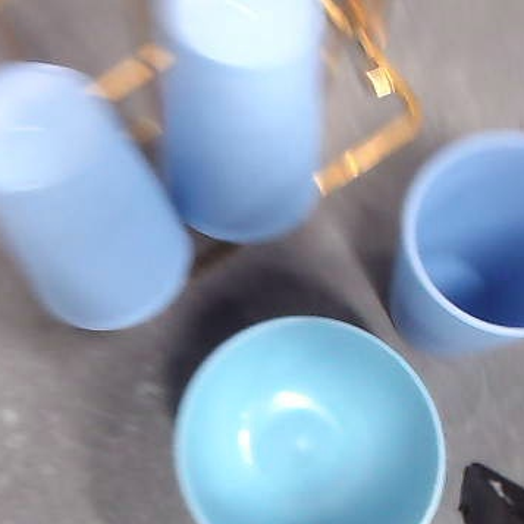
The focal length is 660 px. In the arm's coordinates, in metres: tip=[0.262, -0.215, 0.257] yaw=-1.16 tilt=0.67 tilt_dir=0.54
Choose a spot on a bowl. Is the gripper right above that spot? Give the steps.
Bowl: at (308, 445)
Spot straight below the gripper: (262, 519)
Error right in the image ≈ 0.025 m
Error up in the image ≈ 0.037 m
Image right, in the arm's axes = (cos(yaw), sin(yaw)) = (cos(-1.16), sin(-1.16)) = (0.399, -0.917)
Image up, in the arm's axes = (-sin(yaw), cos(yaw)) = (0.917, 0.399)
Move = error right × image right + error up × image up = 0.025 × (0.399, -0.917) + 0.037 × (0.917, 0.399) = (0.044, -0.008) m
Target = tip + move = (0.262, -0.215) + (0.044, -0.008) = (0.306, -0.223) m
Length of the move = √(0.044² + (-0.008)²) = 0.045 m
Lined up (within 0.02 m)? 0.045 ≥ 0.02, so no
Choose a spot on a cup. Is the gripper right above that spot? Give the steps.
Cup: at (87, 220)
Spot straight below the gripper: (262, 519)
Error right in the image ≈ -0.062 m
Error up in the image ≈ 0.112 m
Image right, in the arm's axes = (cos(yaw), sin(yaw)) = (cos(-1.16), sin(-1.16)) = (0.399, -0.917)
Image up, in the arm's axes = (-sin(yaw), cos(yaw)) = (0.917, 0.399)
Move = error right × image right + error up × image up = -0.062 × (0.399, -0.917) + 0.112 × (0.917, 0.399) = (0.078, 0.102) m
Target = tip + move = (0.262, -0.215) + (0.078, 0.102) = (0.340, -0.113) m
Length of the move = √(0.078² + 0.102²) = 0.128 m
Lined up (within 0.02 m)? 0.128 ≥ 0.02, so no
